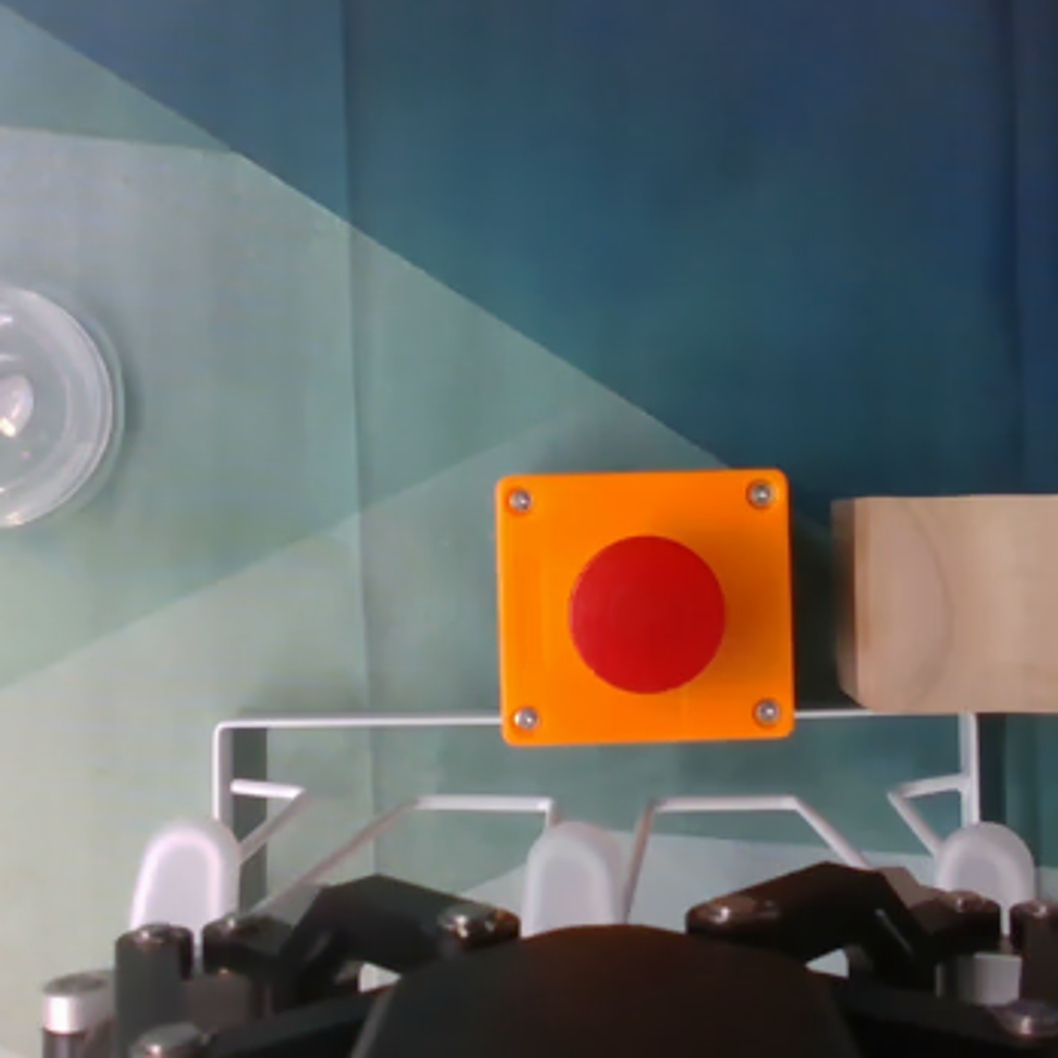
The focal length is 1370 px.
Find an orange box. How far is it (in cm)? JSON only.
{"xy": [644, 610], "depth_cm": 34.2}
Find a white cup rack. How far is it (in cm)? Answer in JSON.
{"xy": [431, 801], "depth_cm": 42.4}
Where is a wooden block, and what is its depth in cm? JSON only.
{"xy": [956, 601], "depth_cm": 37.4}
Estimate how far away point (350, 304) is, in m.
0.43
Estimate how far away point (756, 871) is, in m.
0.43
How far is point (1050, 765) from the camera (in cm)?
43.3
